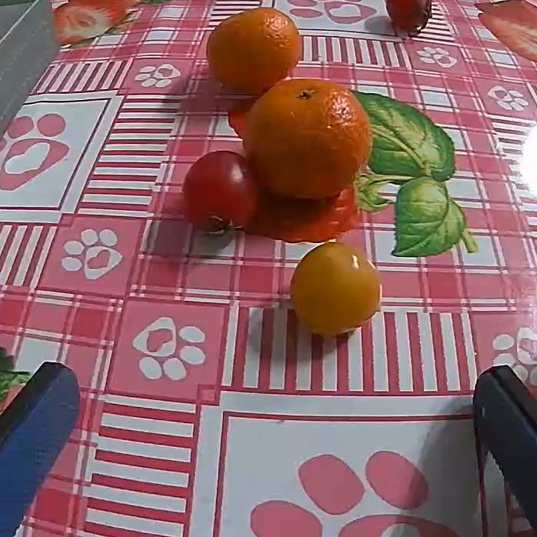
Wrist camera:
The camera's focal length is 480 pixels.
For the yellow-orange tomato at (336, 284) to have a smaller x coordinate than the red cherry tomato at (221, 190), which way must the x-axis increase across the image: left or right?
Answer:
left
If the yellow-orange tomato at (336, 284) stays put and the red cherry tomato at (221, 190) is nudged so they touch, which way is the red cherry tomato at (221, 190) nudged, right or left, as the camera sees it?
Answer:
right
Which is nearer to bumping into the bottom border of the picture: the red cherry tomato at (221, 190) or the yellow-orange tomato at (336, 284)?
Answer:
the yellow-orange tomato
